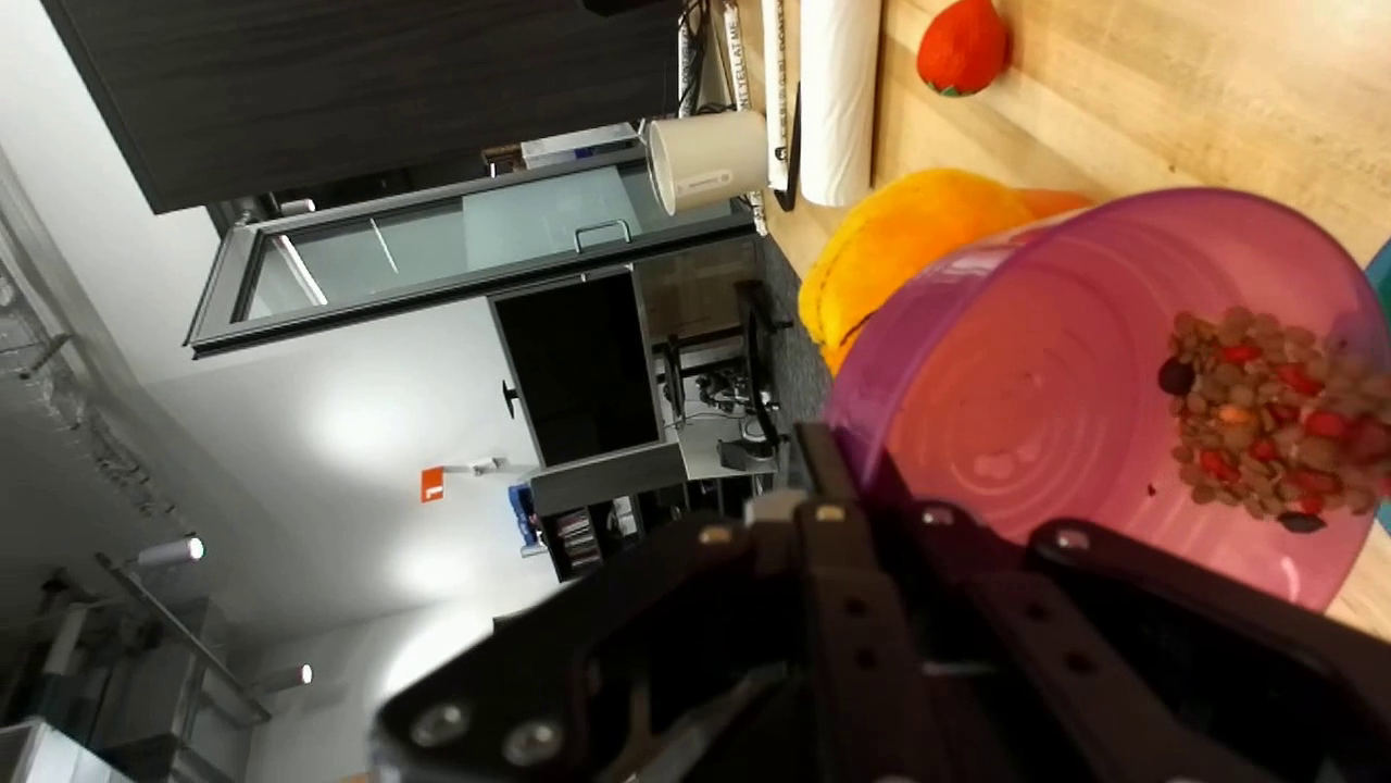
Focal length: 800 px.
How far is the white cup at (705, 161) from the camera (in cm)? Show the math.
Physical span ≈ 12.6 cm
Endpoints: (649, 169), (766, 153)
Span in pixels = √((766 − 649)² + (169 − 153)²) = 118 px
Distance = focal length × physical span ÷ span in pixels = 800 × 12.6 ÷ 118 = 85.4 cm
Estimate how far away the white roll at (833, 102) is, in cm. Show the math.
Physical span ≈ 5.1 cm
Endpoints: (801, 102), (874, 103)
Span in pixels = √((874 − 801)² + (103 − 102)²) = 73 px
Distance = focal length × physical span ÷ span in pixels = 800 × 5.1 ÷ 73 = 55.9 cm
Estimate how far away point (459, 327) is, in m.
4.395
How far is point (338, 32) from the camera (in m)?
1.203
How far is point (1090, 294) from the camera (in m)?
0.182
